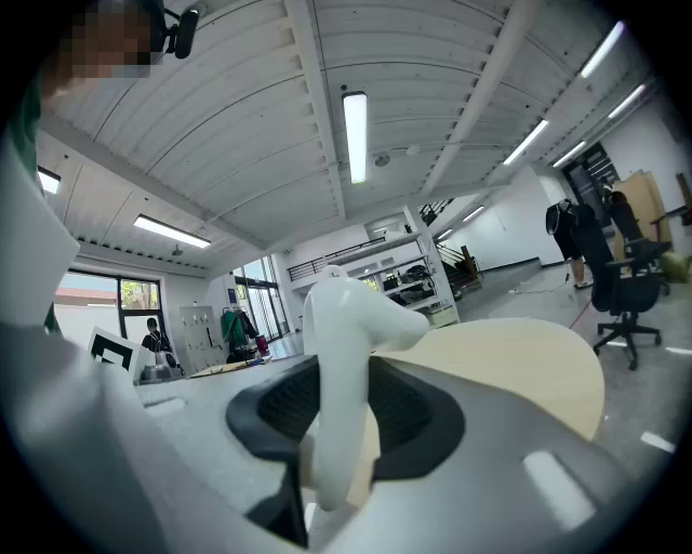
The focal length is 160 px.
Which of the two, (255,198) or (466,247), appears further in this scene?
(466,247)

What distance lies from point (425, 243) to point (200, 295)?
17.102 ft

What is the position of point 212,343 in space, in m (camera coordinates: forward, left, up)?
(2.668, 2.833, -1.350)

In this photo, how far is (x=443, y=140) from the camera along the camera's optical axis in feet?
6.013

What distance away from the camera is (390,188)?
2.934 metres

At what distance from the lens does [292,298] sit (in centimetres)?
603.7

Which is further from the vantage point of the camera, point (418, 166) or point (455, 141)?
point (418, 166)

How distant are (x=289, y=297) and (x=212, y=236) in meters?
3.853

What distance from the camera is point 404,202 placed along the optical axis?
3276 mm

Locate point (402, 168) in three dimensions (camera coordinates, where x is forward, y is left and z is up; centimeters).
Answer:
(238.9, -91.6, 187.8)

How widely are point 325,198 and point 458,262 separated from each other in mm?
5108

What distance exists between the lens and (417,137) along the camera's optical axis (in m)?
1.763

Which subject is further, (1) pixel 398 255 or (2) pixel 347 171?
(1) pixel 398 255

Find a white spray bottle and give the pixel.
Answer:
(341, 335)

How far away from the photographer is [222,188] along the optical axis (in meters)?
1.607

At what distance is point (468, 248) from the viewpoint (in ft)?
16.451

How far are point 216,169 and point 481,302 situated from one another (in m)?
5.009

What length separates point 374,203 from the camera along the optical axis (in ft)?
10.964
